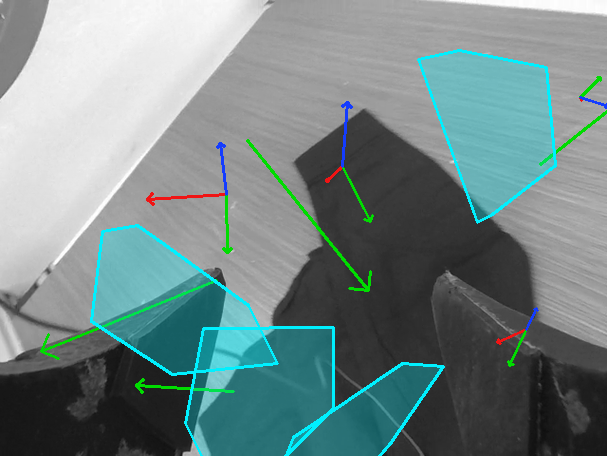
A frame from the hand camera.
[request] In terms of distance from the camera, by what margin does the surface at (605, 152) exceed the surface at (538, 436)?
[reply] 264 millimetres
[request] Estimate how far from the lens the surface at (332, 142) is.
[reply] 491 millimetres
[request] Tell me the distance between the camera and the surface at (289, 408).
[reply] 358 millimetres
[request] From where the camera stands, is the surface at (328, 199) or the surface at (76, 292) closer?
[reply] The surface at (328, 199)
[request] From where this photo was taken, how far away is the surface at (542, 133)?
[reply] 371 millimetres
